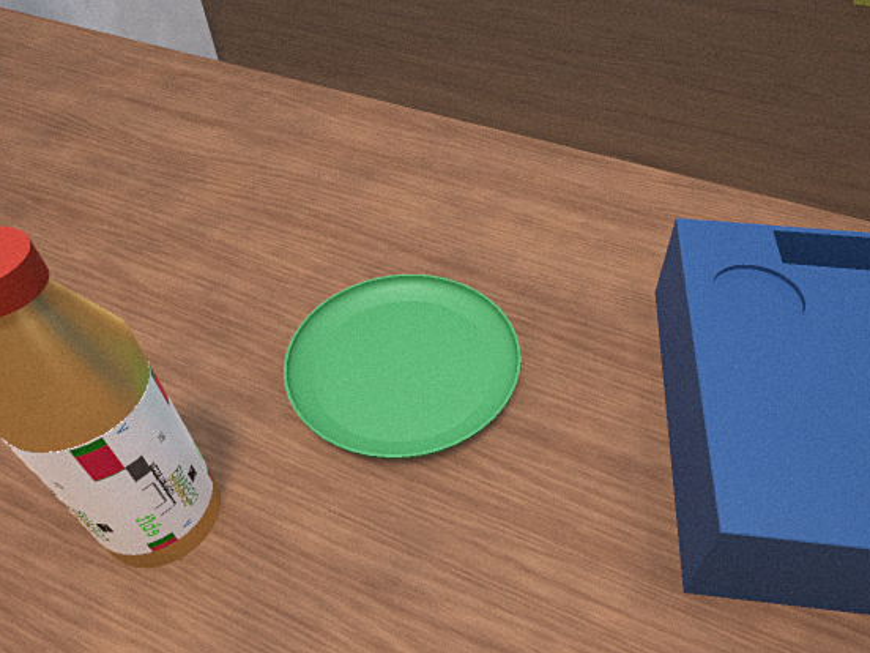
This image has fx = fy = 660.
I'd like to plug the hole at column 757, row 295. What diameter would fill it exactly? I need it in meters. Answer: 0.05 meters
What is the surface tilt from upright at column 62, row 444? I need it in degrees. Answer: 0 degrees
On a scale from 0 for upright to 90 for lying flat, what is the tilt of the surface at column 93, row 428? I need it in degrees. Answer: 0 degrees
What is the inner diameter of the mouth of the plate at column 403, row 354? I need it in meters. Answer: 0.13 meters
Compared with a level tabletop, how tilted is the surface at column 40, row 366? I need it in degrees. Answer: 67 degrees
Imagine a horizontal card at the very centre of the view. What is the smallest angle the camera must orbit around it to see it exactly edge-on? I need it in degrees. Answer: 48 degrees
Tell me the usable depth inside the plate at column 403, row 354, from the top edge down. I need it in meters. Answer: 0.01 meters
